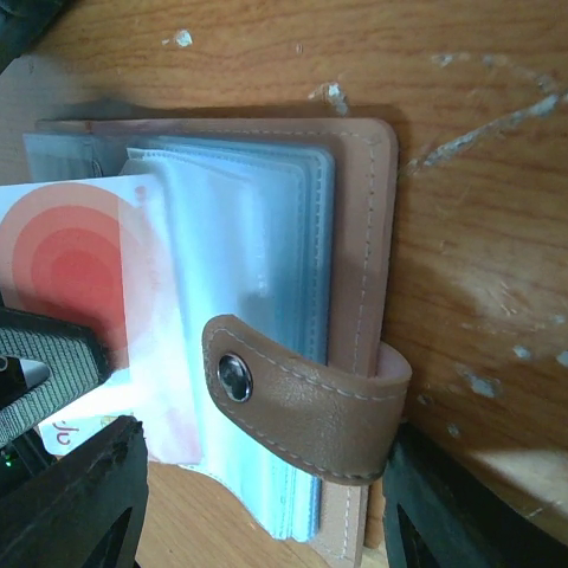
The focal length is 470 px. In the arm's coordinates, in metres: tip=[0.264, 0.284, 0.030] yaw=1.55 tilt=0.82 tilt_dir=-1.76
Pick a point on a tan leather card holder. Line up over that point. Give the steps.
Tan leather card holder: pixel (366, 237)
Spot straight below the gripper: (330, 402)
Error right in the picture: about 0.010 m
Error up in the picture: about 0.042 m
Picture right, in the arm's axes = (cos(yaw), sin(yaw)) = (cos(1.55), sin(1.55)) = (0.021, 1.000)
Picture up, in the arm's axes = (-sin(yaw), cos(yaw)) = (-1.000, 0.021)
Move = error right * picture right + error up * picture up = 0.010 * (0.021, 1.000) + 0.042 * (-1.000, 0.021) = (-0.042, 0.011) m
Goal = tip + move = (0.264, 0.284) + (-0.042, 0.011) = (0.222, 0.295) m
Length of the move = sqrt((-0.042)^2 + 0.011^2) = 0.043 m
Lined up before moving (within 0.02 m)? 0.043 >= 0.02, so no
